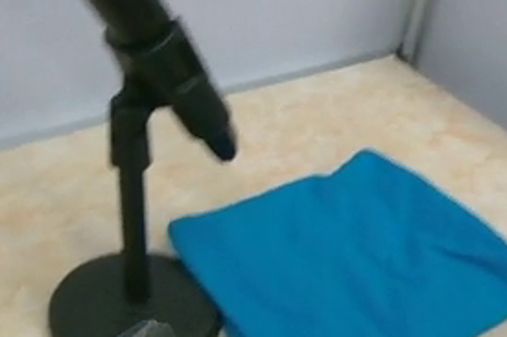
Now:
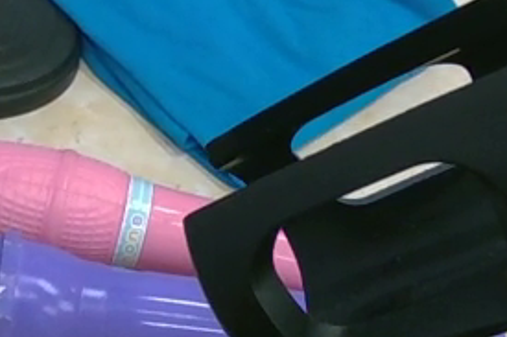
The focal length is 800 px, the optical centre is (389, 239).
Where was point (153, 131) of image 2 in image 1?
out of view
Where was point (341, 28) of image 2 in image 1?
[426, 295]
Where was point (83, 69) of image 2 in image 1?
out of view
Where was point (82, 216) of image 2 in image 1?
out of view
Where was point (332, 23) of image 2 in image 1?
[419, 290]
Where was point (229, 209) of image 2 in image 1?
moved
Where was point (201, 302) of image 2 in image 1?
out of view
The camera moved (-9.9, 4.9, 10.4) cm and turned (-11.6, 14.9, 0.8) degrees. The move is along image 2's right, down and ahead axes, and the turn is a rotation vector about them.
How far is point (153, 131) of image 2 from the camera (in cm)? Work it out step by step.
Match in image 1: out of view, so can't triangulate
Depth: about 39.0 cm
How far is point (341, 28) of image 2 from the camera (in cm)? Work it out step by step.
Match in image 1: (426, 295)
Lens distortion: small
Without the rotation = (426, 295) rotated by (11.6, -14.9, -0.8) degrees = (214, 132)
Disparity in x = 214 - 341 = -127 px
Pixels from centre = 214 - 389 = -175 px
Depth = (focal length * move right - pixels from centre * move ahead) / disparity = (800 * (-9.9) - (-175) * 10.4) / (-127) = (-7920 - (-1820)) / (-127) = -6100 / (-127) = 48.0 cm
